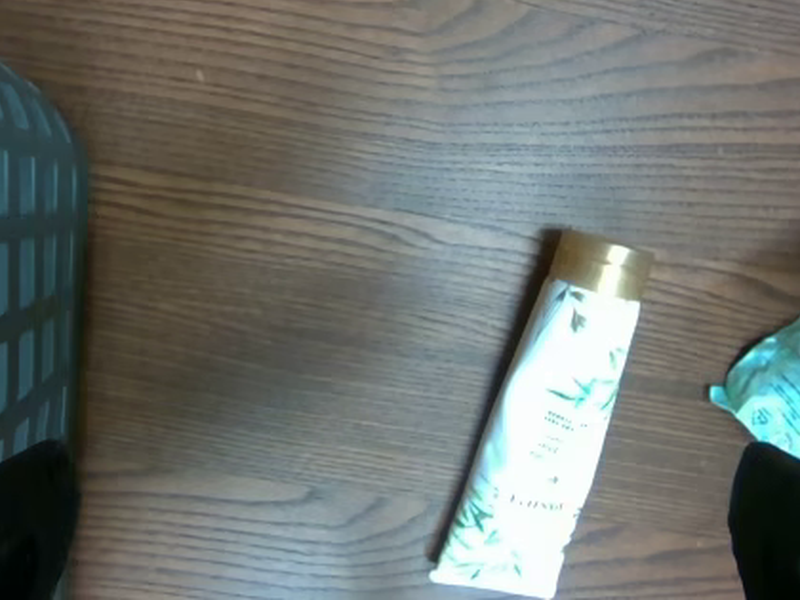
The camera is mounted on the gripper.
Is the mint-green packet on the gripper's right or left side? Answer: Right!
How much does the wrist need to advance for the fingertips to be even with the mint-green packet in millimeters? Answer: 211 mm.
